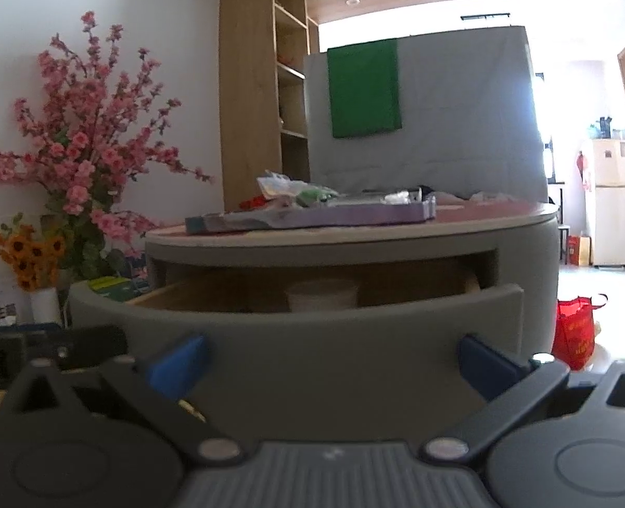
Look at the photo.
distance the round grey bench at (511, 223) and the flat purple box at (329, 216)
[A] 0.014 meters
[B] 0.029 meters
[C] 0.131 meters
[D] 0.062 meters
Answer: C
Checking: how far is the curved grey pulled-out drawer at (297, 348) from my camera right now?
[A] 0.132 meters
[B] 0.083 meters
Answer: A
Camera distance of the round grey bench at (511, 223)?
[A] 0.249 meters
[B] 0.135 meters
Answer: A
Estimate the camera's range to the flat purple box at (329, 216).
[A] 0.153 meters
[B] 0.090 meters
[C] 0.259 meters
Answer: C
For this image, is the spot at (26, 302) less than 0.39 meters away from the camera?
[A] Yes
[B] No
Answer: B
If I drew a straight line from the spot at (219, 137) to the curved grey pulled-out drawer at (297, 348), how long would it be?
[A] 1.218 meters
[B] 2.070 meters
Answer: B
distance from camera to the spot at (219, 137)?
[A] 4.075 meters
[B] 1.003 meters
[C] 0.498 meters
[D] 2.022 meters
Answer: D
Of the two, the spot at (579, 2) and the spot at (392, 369), which one is farther back?
[A] the spot at (579, 2)
[B] the spot at (392, 369)
Answer: A
